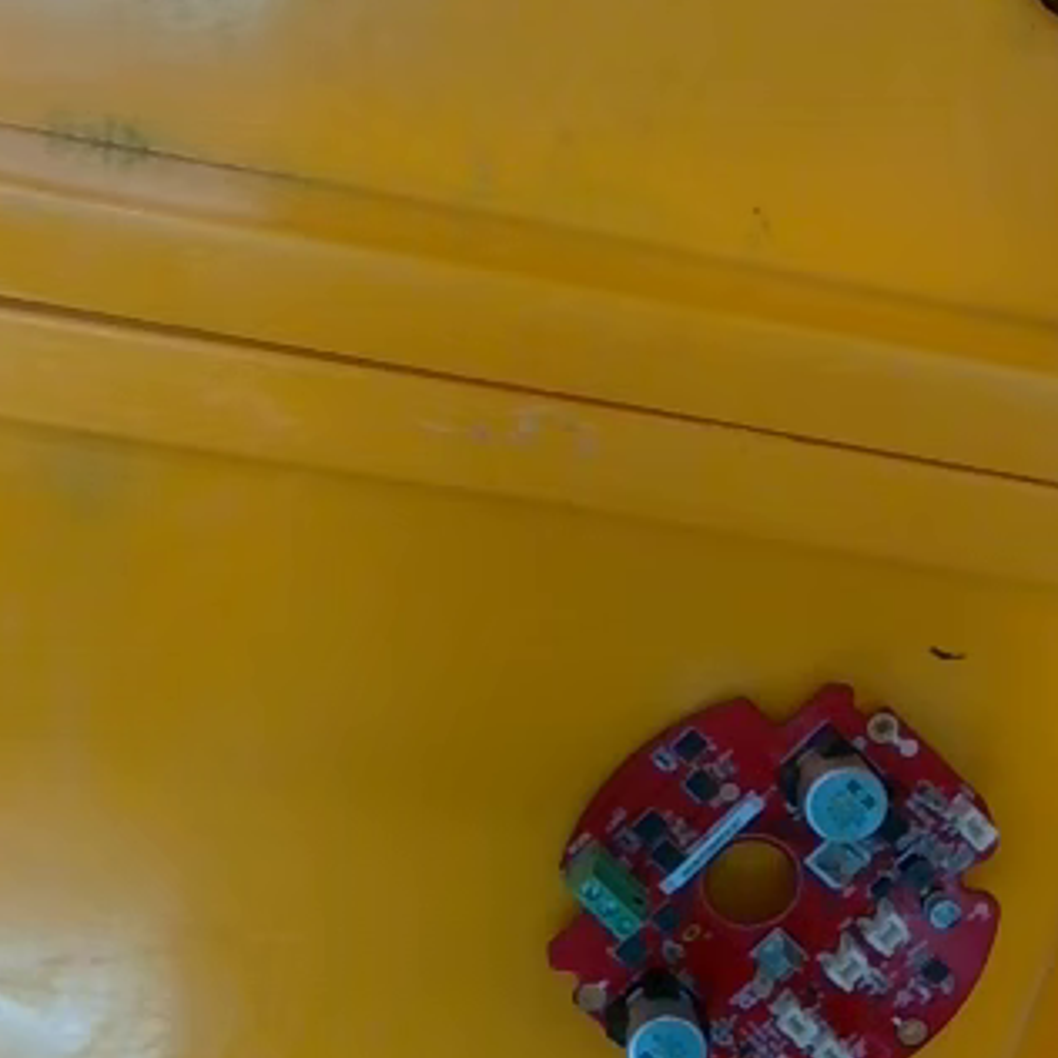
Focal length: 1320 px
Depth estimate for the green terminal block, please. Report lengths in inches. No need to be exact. 10 in
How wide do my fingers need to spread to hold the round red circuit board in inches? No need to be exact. 3 in
